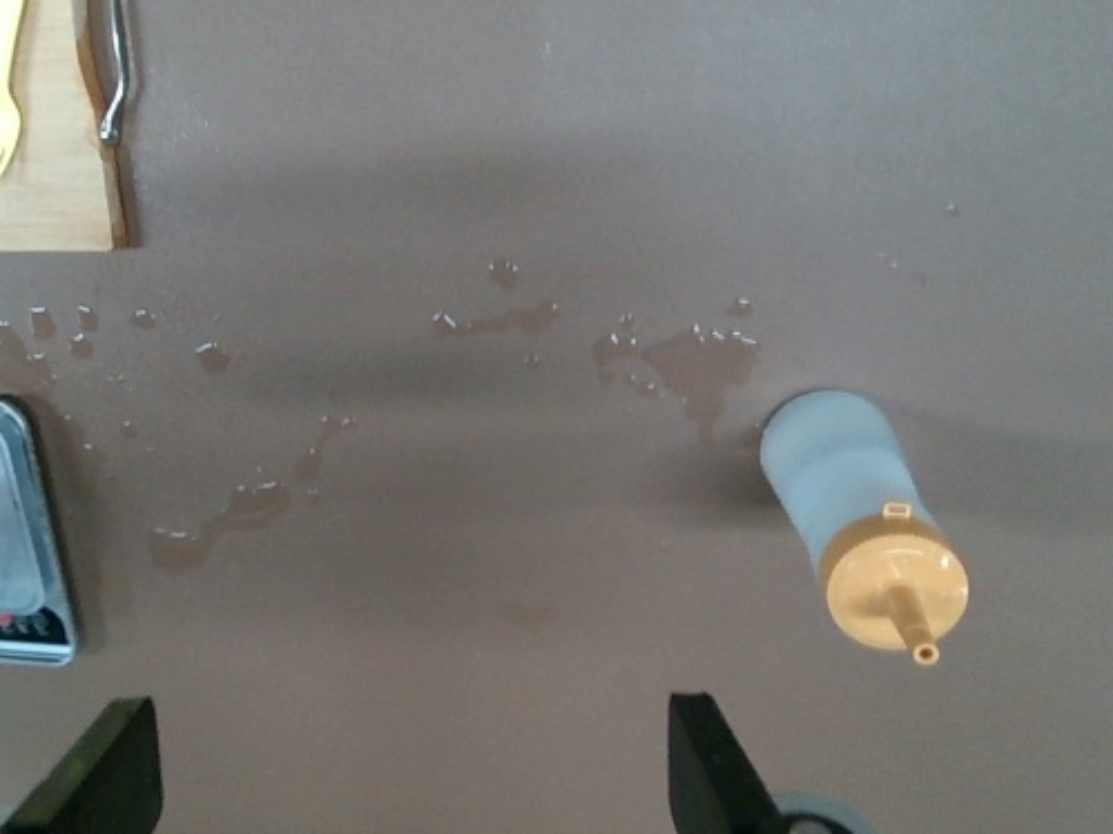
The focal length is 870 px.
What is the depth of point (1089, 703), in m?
0.507
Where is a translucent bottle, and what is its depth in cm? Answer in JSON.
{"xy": [893, 576], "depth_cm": 33.8}
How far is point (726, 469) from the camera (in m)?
0.504
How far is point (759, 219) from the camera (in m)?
0.456
